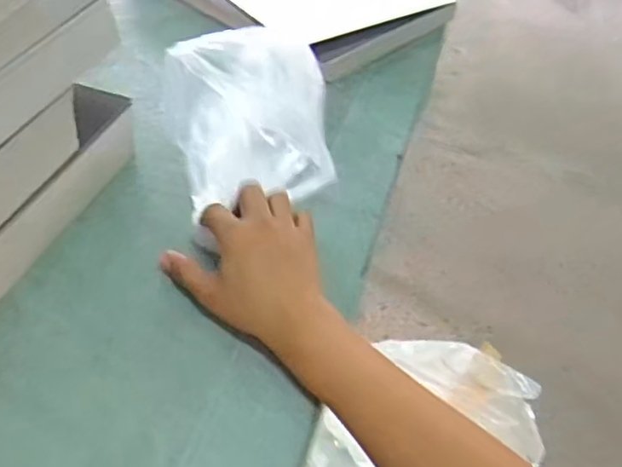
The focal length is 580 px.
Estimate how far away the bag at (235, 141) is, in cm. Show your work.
Endpoints: (167, 50), (216, 251)
True size ≈ 16.9 cm
Apparent size = sqrt((216 - 167)^2 + (251 - 50)^2) = 207 px
Depth = focal length * true size / apparent size = 580 * 16.9 / 207 = 47.4 cm
